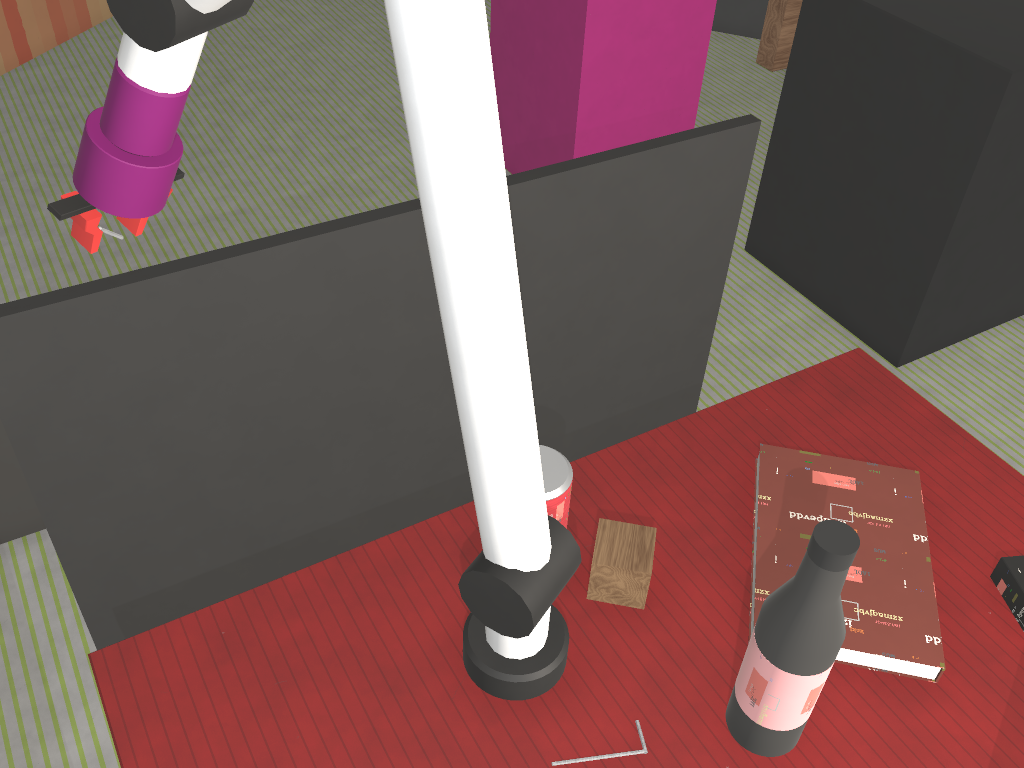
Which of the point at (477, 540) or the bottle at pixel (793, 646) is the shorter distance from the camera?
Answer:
The bottle at pixel (793, 646)
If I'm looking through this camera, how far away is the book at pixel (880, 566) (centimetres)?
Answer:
Approximately 89.3 centimetres
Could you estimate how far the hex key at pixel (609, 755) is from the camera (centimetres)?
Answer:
Approximately 76.7 centimetres
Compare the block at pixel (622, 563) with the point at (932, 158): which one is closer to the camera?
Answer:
The block at pixel (622, 563)
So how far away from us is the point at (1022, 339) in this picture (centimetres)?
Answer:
Approximately 252.7 centimetres
